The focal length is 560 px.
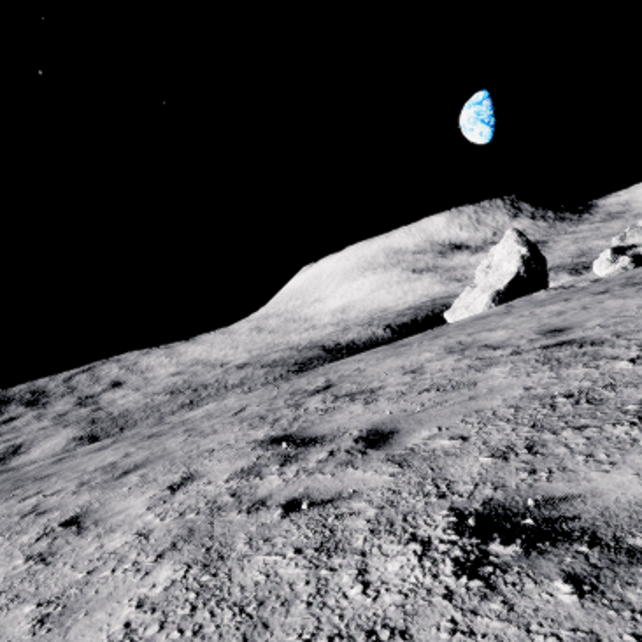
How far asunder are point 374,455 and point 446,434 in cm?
50

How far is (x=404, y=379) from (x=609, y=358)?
316 centimetres

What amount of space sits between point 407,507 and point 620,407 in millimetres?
1466

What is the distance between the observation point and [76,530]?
458 cm

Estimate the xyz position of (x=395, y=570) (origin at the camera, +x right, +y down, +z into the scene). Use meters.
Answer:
(0.25, 0.93, 2.26)

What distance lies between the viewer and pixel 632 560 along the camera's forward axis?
6.24 feet

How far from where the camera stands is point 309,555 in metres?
2.62

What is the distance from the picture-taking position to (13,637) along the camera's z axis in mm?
2702

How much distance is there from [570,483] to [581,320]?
231 inches

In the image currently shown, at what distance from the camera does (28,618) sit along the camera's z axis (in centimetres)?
290

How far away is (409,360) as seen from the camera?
33.6 ft

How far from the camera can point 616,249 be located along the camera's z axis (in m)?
17.5

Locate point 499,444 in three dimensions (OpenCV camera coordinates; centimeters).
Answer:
(97, 69, 343)

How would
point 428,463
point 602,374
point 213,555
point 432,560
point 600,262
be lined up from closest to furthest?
point 432,560 → point 213,555 → point 428,463 → point 602,374 → point 600,262

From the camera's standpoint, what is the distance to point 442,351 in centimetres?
983

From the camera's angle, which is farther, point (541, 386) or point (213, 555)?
point (541, 386)

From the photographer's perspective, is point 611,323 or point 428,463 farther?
point 611,323

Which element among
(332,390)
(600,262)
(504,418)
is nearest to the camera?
(504,418)

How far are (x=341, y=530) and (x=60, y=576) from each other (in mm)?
1935

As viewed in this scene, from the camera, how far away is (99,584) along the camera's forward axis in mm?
3068

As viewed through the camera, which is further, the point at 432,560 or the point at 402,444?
the point at 402,444

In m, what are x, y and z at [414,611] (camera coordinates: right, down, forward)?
(0.28, 0.93, 1.96)

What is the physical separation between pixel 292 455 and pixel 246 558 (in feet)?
7.21
